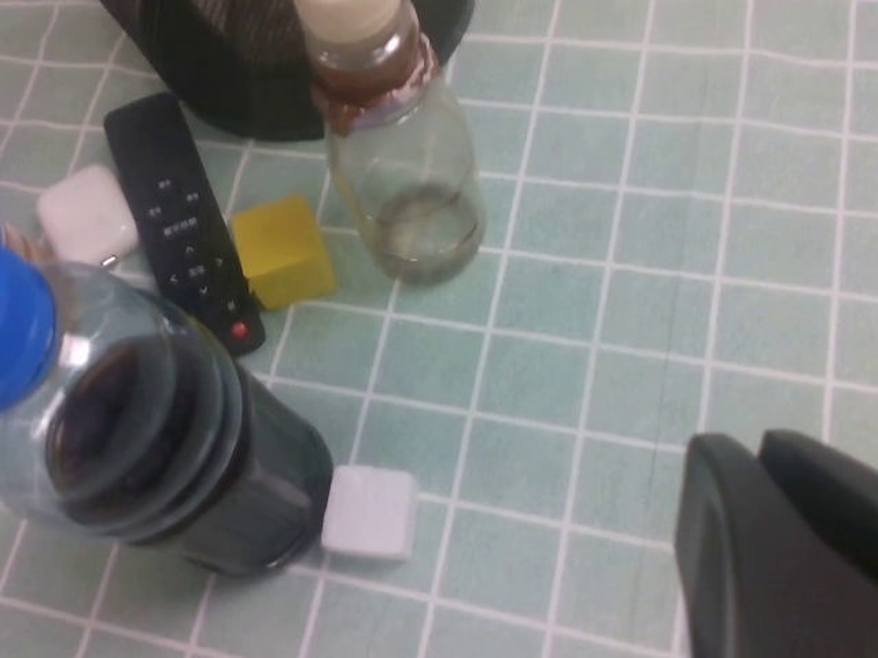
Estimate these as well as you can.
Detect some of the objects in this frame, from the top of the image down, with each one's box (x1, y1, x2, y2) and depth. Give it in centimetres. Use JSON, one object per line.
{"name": "clear glass bottle", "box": [296, 0, 486, 284], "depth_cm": 30.6}
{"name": "black bowl", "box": [102, 0, 475, 141], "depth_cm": 41.7}
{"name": "black remote control", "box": [104, 93, 265, 356], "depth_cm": 41.3}
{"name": "yellow cube", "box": [232, 195, 336, 310], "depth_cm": 37.7}
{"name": "dark bottle with blue cap", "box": [0, 248, 332, 574], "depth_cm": 21.6}
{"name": "white cube", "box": [321, 466, 418, 561], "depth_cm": 33.8}

